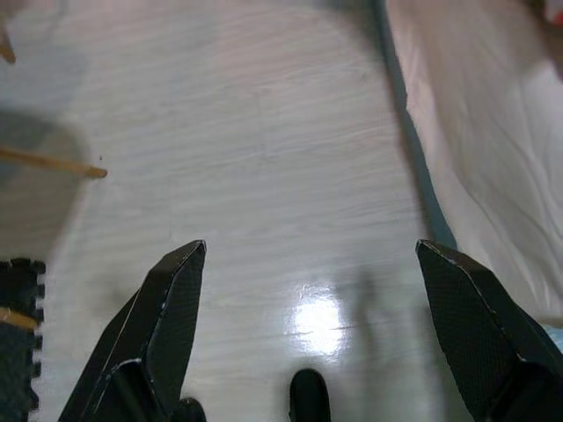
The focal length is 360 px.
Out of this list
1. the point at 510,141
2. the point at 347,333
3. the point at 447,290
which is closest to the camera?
the point at 447,290

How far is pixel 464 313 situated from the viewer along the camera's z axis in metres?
0.08

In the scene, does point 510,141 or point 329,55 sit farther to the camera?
point 329,55

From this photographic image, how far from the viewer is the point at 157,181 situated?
0.81 meters

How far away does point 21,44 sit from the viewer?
92.9cm

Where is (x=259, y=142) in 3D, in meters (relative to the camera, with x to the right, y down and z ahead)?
(-0.051, -0.144, 0.801)

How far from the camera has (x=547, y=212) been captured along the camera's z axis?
292mm

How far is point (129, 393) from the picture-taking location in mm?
68

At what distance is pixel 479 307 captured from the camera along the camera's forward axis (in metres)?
0.08

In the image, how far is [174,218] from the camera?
2.580 ft

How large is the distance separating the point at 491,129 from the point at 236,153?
1.786 feet

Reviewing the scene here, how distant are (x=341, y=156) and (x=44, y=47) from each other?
2.682ft

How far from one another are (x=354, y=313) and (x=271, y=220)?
24.7cm

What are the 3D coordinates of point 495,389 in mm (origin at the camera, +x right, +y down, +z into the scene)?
(44, 38, 74)

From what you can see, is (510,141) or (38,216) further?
(38,216)

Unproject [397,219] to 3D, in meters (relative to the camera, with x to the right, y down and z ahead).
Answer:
(0.236, 0.026, 0.728)

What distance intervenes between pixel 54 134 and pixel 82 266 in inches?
13.51

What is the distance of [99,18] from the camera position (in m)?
0.93

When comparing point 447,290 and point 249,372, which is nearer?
point 447,290

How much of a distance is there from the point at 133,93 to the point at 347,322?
2.360ft

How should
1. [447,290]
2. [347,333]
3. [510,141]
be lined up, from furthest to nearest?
[347,333], [510,141], [447,290]

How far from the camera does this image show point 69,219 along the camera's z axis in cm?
83.5

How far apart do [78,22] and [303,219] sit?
796mm
